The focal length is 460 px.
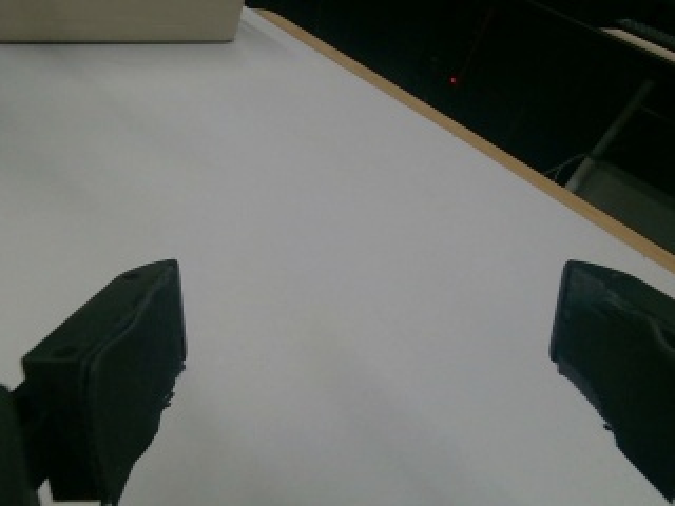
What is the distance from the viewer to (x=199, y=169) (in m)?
0.280

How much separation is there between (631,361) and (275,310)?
0.518 ft

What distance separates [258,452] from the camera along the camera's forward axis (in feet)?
0.529

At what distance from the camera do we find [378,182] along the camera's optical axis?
0.338m

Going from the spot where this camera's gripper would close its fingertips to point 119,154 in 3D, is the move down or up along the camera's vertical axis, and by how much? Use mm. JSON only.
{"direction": "up", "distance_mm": 64}

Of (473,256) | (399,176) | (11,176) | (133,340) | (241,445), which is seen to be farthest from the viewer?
(399,176)

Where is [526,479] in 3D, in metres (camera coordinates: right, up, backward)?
(0.077, -0.092, -0.187)

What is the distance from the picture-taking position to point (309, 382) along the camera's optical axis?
0.190 meters

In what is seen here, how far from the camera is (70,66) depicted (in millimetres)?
329

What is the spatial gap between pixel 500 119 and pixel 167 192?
1.672 meters

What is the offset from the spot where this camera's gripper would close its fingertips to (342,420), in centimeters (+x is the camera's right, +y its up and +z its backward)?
(-0.4, -6.0, -6.9)

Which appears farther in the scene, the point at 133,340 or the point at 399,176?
the point at 399,176

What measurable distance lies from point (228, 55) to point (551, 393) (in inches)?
15.61

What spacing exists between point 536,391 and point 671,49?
1356 mm

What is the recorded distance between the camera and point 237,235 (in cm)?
24.6

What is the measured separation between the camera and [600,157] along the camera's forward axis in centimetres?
153.5

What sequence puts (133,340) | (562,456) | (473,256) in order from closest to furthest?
(133,340)
(562,456)
(473,256)

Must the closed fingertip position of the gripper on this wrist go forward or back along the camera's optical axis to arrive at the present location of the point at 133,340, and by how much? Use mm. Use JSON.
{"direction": "back", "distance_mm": 40}

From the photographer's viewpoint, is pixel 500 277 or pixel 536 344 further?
pixel 500 277

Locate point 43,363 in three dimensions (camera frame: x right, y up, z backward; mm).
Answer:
(-39, -15, -60)

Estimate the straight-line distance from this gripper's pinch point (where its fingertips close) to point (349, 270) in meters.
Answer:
0.139

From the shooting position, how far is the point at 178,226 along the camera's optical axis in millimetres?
236

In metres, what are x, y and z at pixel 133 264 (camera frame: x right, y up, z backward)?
(-0.093, -0.005, -0.207)

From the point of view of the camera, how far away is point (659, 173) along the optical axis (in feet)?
4.826

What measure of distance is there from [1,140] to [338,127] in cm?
24.1

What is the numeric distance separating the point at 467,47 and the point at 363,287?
1.956 meters

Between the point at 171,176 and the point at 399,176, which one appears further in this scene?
the point at 399,176
